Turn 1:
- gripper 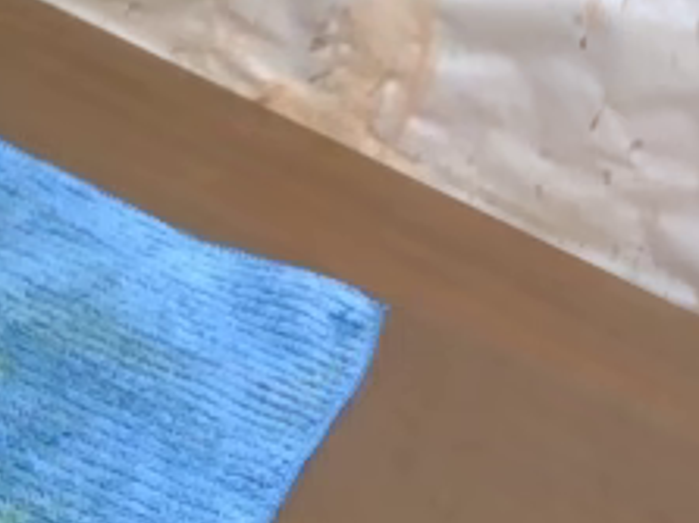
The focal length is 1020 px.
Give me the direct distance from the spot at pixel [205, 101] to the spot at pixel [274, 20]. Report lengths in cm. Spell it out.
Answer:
Six centimetres.
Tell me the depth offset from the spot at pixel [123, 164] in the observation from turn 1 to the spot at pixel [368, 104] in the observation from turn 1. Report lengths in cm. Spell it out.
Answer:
Eleven centimetres.
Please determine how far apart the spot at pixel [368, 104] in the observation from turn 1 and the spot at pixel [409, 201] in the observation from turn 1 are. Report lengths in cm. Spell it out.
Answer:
Seven centimetres.
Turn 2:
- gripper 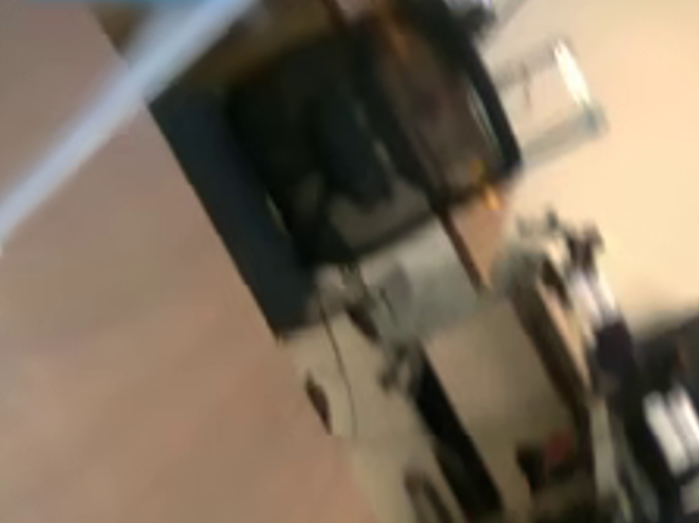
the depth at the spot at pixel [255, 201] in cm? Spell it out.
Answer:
Two hundred forty-eight centimetres.
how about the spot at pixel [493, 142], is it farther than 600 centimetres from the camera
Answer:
No.
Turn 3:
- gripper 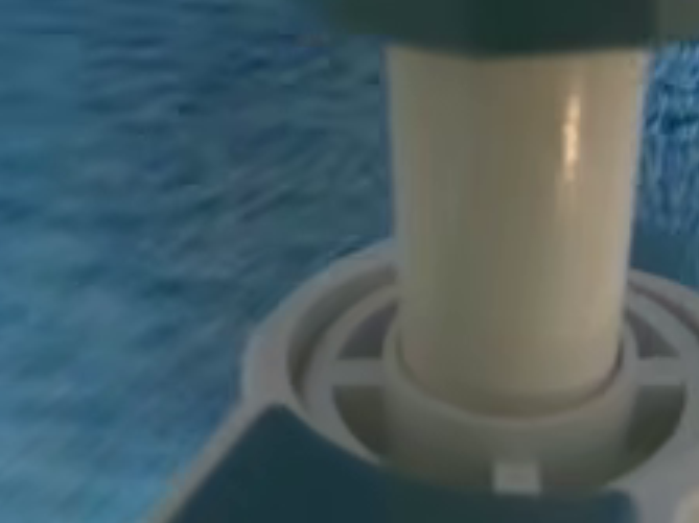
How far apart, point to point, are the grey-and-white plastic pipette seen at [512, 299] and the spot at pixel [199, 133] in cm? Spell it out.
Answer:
Five centimetres.
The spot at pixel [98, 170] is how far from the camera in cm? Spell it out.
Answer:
Twelve centimetres.
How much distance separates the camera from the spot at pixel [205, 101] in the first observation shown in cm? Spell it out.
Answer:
Sixty-one centimetres.
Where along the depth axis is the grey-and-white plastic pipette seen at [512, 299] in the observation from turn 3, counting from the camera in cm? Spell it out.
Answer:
Eight centimetres.
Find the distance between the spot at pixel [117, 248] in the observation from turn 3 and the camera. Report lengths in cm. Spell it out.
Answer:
Thirteen centimetres.
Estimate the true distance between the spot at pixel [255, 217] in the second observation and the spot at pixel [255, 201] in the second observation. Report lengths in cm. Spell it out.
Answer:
Six centimetres.
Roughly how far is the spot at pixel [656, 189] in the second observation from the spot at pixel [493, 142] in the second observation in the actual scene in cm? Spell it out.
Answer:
One hundred forty-two centimetres.
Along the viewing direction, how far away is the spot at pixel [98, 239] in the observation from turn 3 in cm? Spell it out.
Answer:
Thirteen centimetres.
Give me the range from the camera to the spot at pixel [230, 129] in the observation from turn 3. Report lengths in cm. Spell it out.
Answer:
Twelve centimetres.
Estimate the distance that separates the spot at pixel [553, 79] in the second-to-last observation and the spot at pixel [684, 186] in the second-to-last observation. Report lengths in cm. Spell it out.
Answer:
Sixty-six centimetres.
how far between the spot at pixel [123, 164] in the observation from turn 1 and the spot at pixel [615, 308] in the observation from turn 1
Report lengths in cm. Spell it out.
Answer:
Twenty-eight centimetres.
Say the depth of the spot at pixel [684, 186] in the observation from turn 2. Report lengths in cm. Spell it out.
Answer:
Three hundred eighty-two centimetres.
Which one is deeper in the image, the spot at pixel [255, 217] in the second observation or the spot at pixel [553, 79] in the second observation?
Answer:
The spot at pixel [553, 79] in the second observation.
